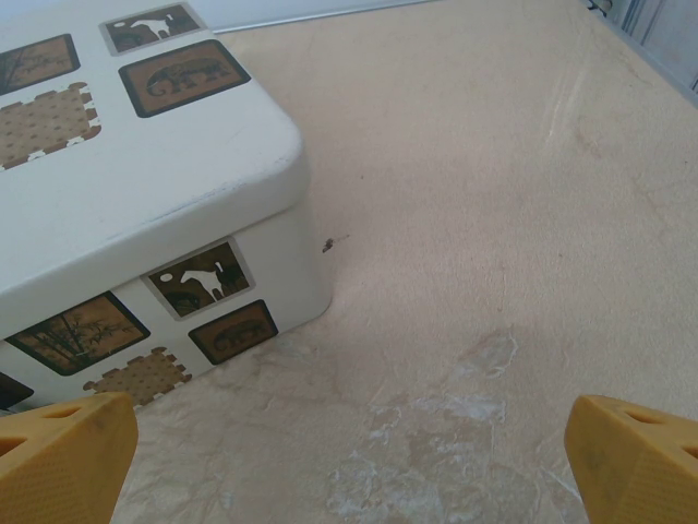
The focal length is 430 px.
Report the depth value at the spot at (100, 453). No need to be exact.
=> approx. 8cm
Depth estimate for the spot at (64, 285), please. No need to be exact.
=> approx. 11cm
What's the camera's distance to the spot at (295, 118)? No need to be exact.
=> approx. 28cm
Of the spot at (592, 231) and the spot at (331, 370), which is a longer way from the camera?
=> the spot at (592, 231)
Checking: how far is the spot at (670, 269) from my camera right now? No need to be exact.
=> approx. 18cm
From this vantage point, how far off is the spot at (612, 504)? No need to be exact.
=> approx. 8cm
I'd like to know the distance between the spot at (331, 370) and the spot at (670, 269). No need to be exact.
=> approx. 15cm
